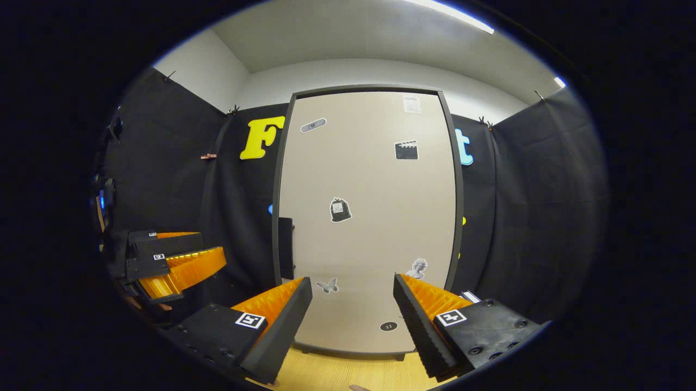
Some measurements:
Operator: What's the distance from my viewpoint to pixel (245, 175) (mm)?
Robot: ~831 mm.
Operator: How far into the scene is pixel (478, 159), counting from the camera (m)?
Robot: ~0.768 m.
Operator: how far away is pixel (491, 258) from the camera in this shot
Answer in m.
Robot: ~0.690 m.
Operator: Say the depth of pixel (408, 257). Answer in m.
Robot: ~0.283 m.
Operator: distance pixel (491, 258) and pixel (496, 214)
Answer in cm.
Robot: ~28.1 cm.
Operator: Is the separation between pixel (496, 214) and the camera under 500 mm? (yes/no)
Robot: No.
